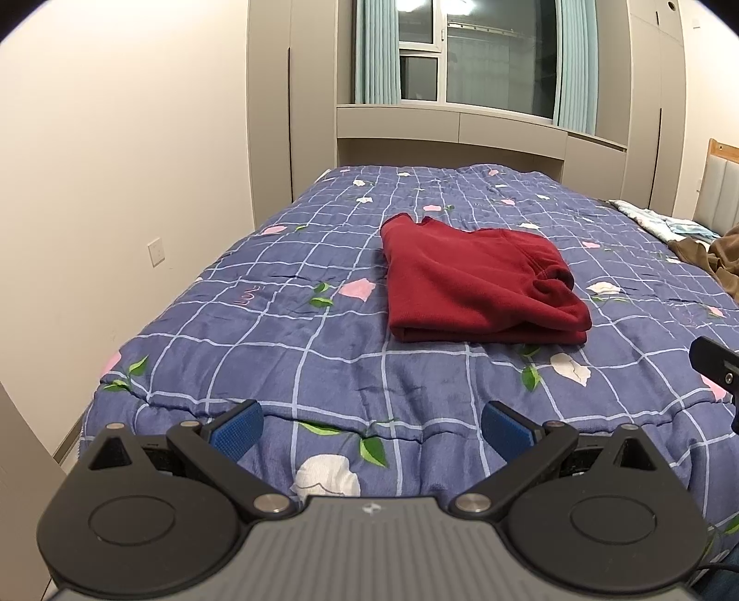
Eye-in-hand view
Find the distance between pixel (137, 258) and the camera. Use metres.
1.049 metres.
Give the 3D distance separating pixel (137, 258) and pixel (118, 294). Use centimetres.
16.5 centimetres.
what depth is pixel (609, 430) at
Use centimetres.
20.1 centimetres.
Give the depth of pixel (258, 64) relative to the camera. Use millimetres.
1521 millimetres.
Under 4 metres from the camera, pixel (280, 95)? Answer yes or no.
Yes.
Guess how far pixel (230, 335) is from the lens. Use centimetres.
30.0 centimetres.
